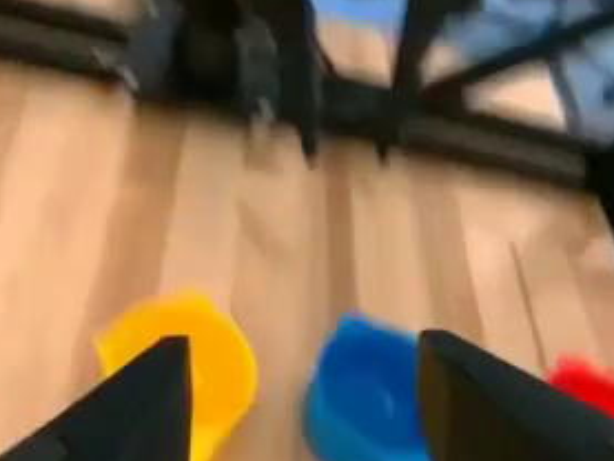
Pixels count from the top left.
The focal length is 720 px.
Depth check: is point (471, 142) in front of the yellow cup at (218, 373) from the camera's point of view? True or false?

False

